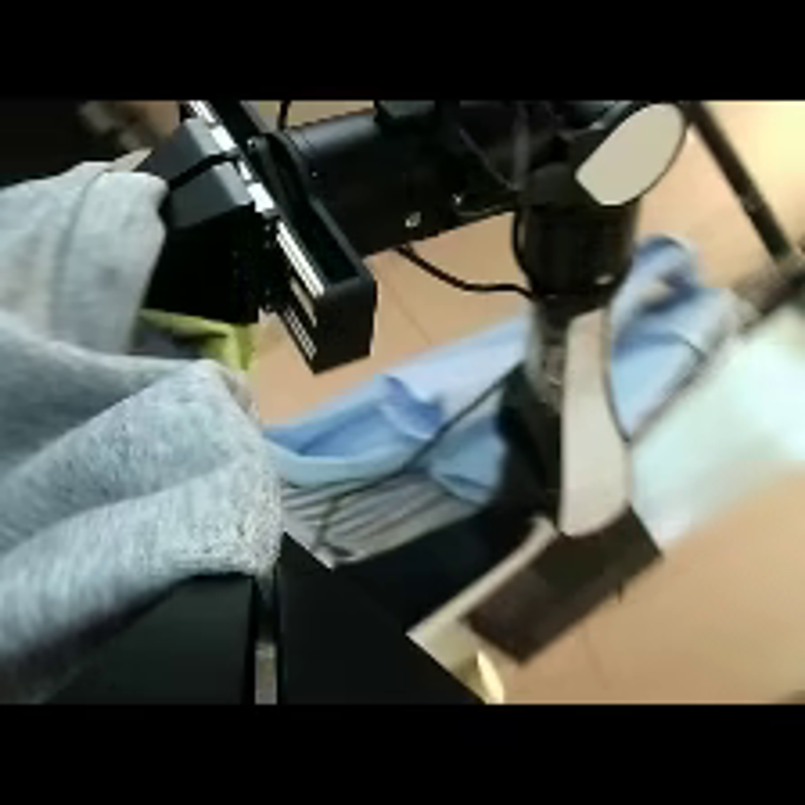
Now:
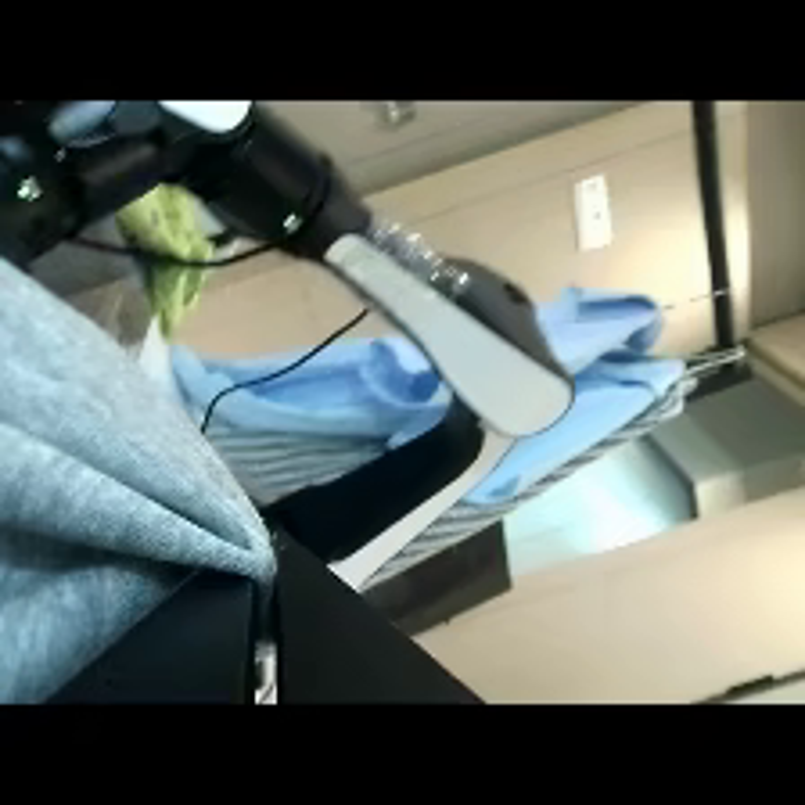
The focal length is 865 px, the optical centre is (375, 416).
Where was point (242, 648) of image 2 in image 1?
on the gripper
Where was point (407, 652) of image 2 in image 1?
on the gripper
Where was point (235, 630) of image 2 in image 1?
on the gripper
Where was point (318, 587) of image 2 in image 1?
on the gripper
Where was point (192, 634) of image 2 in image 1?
on the gripper
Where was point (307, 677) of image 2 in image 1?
on the gripper
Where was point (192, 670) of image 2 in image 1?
on the gripper
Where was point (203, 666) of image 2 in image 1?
on the gripper
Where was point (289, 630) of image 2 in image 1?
on the gripper
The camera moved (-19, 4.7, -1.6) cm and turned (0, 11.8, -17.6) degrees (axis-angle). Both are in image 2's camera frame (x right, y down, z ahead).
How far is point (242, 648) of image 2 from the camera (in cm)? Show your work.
Match in image 1: it moves with the camera, so can't triangulate
Depth by eye ≈ 11.0 cm
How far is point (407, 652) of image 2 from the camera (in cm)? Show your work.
Match in image 1: it moves with the camera, so can't triangulate
Depth by eye ≈ 11.3 cm
